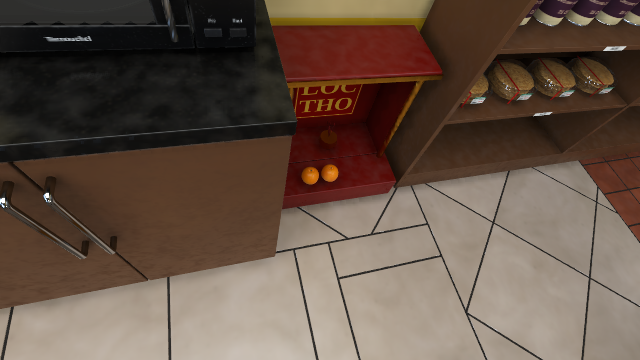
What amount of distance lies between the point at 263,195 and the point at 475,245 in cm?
118.6

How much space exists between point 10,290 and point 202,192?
27.94 inches

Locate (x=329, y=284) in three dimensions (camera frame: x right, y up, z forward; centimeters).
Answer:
(3.9, -43.2, 132.8)

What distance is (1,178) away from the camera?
52.0 centimetres

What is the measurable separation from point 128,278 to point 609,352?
1.937 meters

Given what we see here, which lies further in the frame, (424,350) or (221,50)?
(424,350)

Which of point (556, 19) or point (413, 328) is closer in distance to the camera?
point (556, 19)

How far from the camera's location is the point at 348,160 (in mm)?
1519

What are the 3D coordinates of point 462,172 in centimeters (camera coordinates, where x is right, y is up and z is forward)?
(73.9, 3.9, 166.6)

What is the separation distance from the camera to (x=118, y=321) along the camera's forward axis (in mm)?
1142

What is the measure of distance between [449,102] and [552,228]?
1.041 metres

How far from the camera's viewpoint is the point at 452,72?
1.111 m

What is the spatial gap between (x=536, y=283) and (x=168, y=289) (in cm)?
159.7

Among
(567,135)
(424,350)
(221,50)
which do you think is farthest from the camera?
(567,135)

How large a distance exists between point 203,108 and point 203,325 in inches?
36.81

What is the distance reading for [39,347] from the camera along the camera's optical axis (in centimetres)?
106.8

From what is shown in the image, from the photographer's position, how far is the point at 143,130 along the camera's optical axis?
51.0 centimetres

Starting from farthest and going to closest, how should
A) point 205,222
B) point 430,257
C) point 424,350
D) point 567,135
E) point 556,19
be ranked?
point 567,135 > point 430,257 > point 424,350 > point 556,19 > point 205,222

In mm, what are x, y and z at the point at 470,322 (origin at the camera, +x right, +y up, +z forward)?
(629, -595, 1344)

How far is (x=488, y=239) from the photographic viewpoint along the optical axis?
1.564m

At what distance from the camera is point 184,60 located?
0.602 meters

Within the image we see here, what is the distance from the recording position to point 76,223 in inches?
23.82

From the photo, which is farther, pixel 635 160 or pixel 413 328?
pixel 635 160
